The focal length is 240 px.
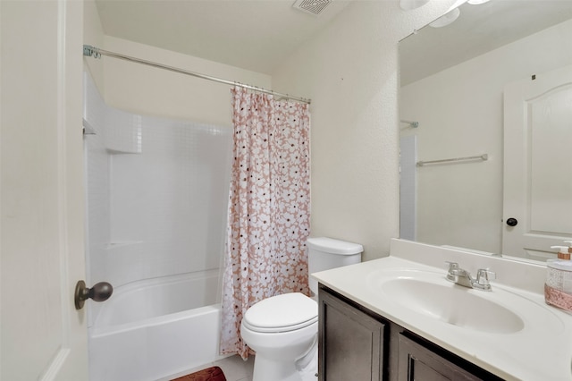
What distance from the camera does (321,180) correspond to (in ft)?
6.25

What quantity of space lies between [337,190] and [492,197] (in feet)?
2.93

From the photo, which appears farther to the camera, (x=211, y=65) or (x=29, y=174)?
(x=211, y=65)

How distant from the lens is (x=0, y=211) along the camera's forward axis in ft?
1.00

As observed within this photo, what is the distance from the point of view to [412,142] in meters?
1.29

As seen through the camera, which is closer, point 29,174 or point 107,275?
point 29,174

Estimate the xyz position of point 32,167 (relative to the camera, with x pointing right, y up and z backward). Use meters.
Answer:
(-0.41, 0.04, -0.38)

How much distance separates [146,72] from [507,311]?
9.23 feet

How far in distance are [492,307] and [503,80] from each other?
0.87 meters

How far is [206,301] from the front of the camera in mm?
2293

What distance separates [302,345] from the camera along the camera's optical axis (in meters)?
1.25

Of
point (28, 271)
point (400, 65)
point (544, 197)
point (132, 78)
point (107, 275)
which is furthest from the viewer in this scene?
point (132, 78)

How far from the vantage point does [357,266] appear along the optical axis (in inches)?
43.7

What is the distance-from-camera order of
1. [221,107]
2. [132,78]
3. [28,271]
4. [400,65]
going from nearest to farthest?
1. [28,271]
2. [400,65]
3. [132,78]
4. [221,107]

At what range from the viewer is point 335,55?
173 cm

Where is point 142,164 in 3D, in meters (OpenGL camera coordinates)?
(-1.29, 0.24, -2.13)

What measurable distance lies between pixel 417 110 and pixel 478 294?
898mm

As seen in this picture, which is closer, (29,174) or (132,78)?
(29,174)

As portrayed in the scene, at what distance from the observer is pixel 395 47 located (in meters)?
1.33

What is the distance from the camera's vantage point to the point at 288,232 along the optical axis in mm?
1949

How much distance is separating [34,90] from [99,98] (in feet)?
5.19

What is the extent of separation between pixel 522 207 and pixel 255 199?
1.38 m

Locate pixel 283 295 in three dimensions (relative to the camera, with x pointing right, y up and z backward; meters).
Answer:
(-0.01, -0.67, -1.51)
